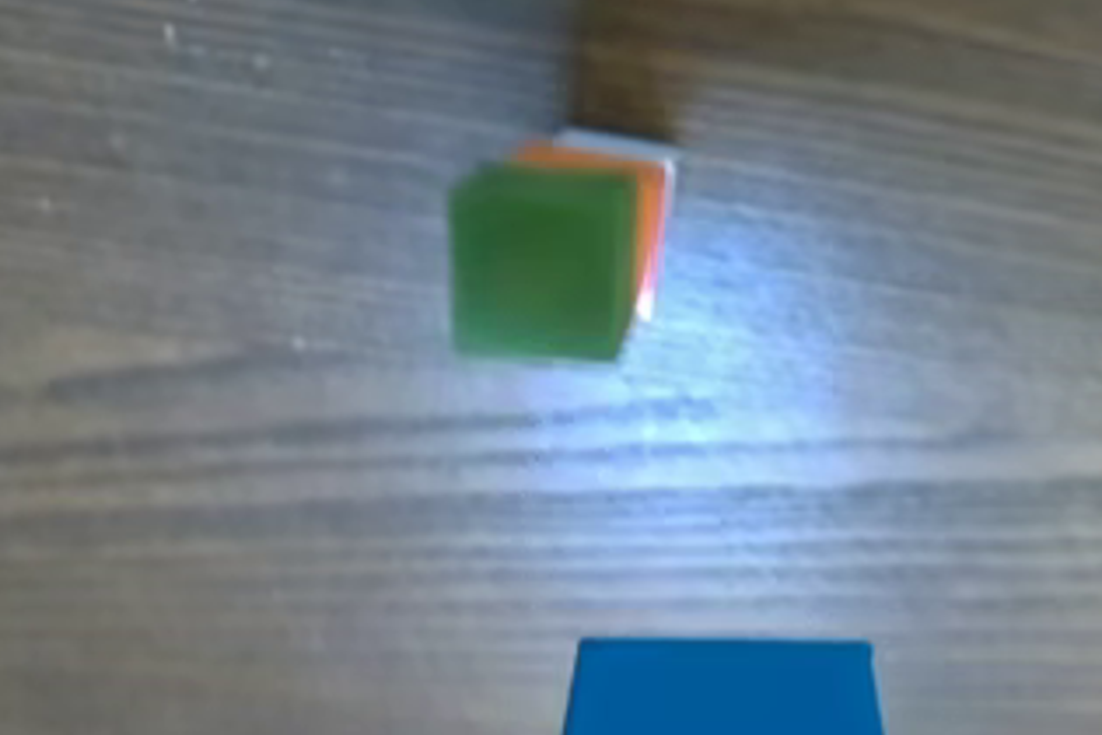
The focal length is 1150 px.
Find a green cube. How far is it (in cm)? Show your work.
Location: (537, 222)
Opposite edges: (544, 169), (544, 358)
Size in the image = 358 − 169 = 189 px
Real size ≈ 2.8 cm
Distance = focal length × real size ÷ size in the image = 1150 × 2.8 ÷ 189 = 17.0 cm
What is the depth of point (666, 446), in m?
0.287
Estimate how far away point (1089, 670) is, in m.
0.312
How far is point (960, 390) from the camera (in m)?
0.282
